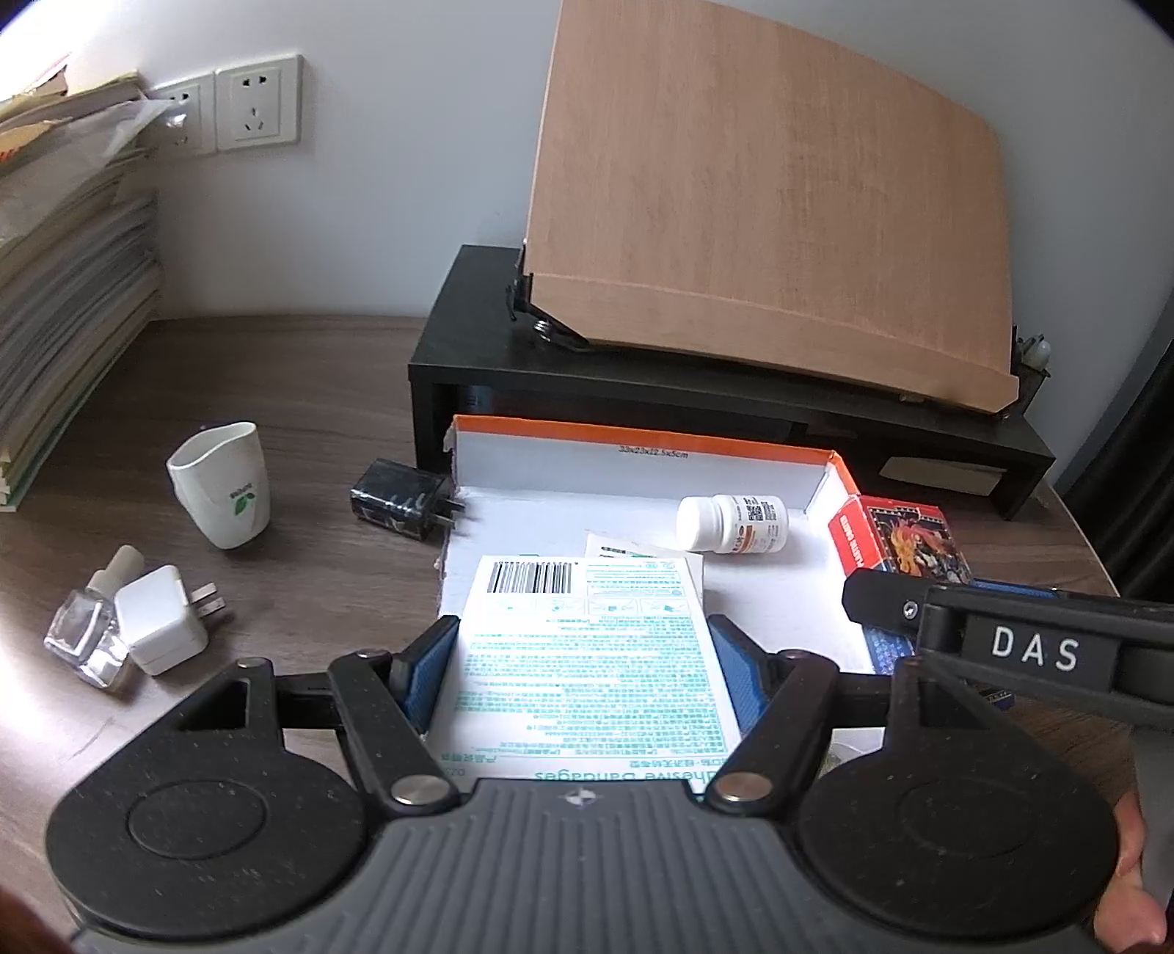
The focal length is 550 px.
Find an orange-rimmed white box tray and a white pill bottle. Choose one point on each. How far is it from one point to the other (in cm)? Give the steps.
Orange-rimmed white box tray: at (646, 439), depth ≈ 29.3 cm
White pill bottle: at (734, 522), depth ≈ 27.6 cm
Difference across the image ≈ 6.2 cm
Depth difference = 29.3 − 27.6 = 1.7 cm
Straight-line distance = √(difference across the image² + depth difference²) = √(6.2² + 1.7²) = 6.4 cm
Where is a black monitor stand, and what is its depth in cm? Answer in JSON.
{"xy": [734, 388], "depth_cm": 28.7}
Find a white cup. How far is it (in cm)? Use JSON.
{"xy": [221, 492], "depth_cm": 22.4}
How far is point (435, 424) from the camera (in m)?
0.285
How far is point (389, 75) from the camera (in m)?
0.308
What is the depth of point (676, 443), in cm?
29.5
